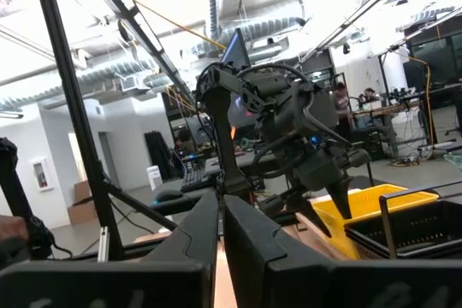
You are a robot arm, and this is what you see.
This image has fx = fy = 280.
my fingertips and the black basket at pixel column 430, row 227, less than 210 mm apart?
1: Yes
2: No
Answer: 2
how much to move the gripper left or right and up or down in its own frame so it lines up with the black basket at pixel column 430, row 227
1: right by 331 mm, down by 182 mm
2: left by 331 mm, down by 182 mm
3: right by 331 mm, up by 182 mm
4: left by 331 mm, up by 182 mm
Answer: 1
